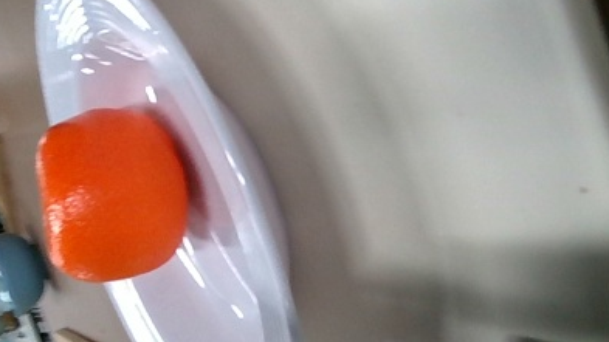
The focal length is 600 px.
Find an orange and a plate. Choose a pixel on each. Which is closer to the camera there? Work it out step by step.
Orange: at (112, 175), depth ≈ 23.9 cm
Plate: at (208, 321), depth ≈ 29.3 cm
Comparison: 23.9 < 29.3
Closer to the camera: orange
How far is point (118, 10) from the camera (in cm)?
21.7
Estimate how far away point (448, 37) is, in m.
0.131
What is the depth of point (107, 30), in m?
0.246
